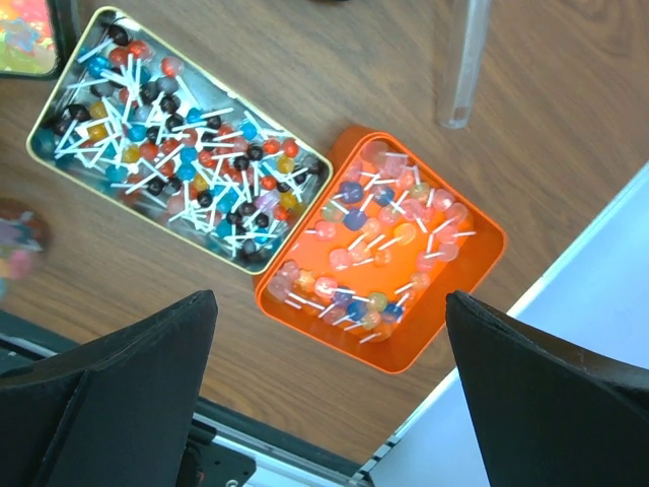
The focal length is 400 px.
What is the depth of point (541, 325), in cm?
51.8
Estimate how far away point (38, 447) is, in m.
0.06
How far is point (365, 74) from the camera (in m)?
0.35
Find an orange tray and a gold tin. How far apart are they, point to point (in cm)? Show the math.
Orange tray: at (392, 354), depth ≈ 43.2 cm
Gold tin: at (206, 86), depth ≈ 31.3 cm
Difference in the image plane ≈ 29.3 cm
Depth difference = 43.2 - 31.3 = 11.9 cm
Total distance = √(difference in the image plane² + depth difference²) = √(29.3² + 11.9²) = 31.6 cm
